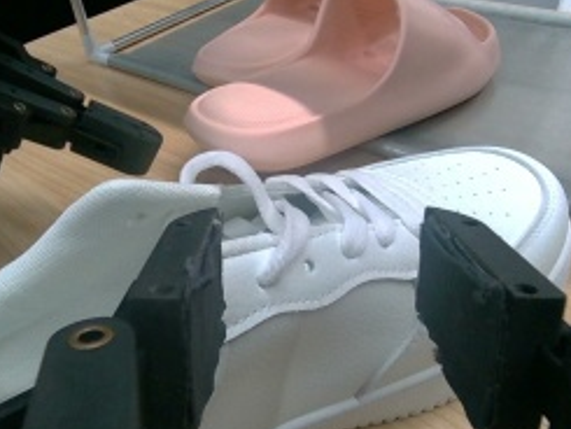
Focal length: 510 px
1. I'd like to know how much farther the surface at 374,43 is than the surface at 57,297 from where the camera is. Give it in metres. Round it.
approx. 0.22 meters
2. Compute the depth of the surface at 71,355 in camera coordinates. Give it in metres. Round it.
approx. 0.06 meters
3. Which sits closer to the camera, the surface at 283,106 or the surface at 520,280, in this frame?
the surface at 520,280
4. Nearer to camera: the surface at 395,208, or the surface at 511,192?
the surface at 395,208
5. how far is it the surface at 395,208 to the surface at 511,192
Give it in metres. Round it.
approx. 0.06 meters
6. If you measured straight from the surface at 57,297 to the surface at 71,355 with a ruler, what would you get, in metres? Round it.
approx. 0.11 meters
